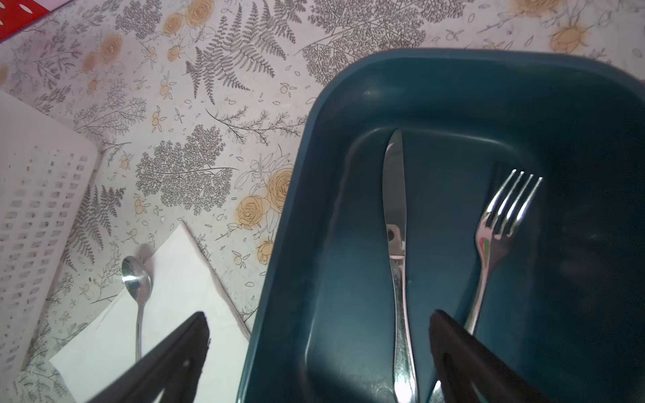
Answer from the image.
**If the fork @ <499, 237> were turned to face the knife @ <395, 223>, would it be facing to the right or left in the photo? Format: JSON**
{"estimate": "left"}

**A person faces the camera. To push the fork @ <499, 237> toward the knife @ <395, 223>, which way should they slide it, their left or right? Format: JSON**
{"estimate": "right"}

